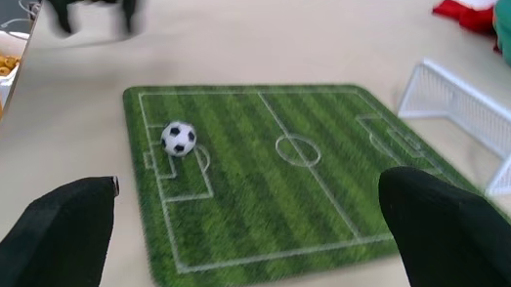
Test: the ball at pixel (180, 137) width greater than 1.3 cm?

yes

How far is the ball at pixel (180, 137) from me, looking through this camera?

25.1 cm

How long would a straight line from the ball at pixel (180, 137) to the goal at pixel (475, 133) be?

26.9 cm

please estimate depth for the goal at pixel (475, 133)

34.5 cm

